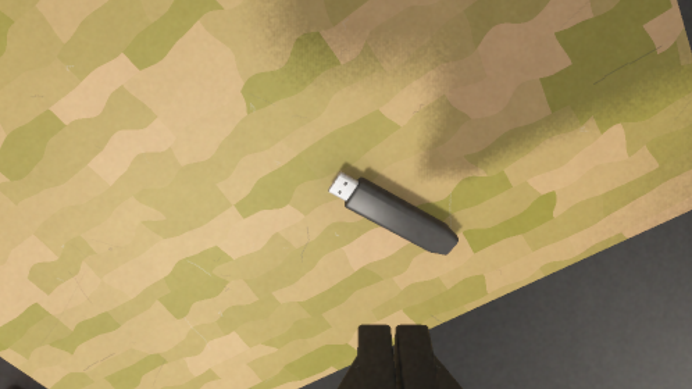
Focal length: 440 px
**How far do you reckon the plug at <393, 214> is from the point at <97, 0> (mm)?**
104 millimetres

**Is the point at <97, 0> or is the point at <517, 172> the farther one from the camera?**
the point at <517, 172>

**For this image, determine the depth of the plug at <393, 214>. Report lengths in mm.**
142 millimetres

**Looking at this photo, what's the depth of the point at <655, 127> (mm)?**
133 millimetres

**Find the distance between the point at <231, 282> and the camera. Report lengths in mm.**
166 millimetres

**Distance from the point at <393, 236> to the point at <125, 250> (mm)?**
98 millimetres

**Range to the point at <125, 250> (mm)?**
161 millimetres

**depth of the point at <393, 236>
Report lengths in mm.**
155 millimetres

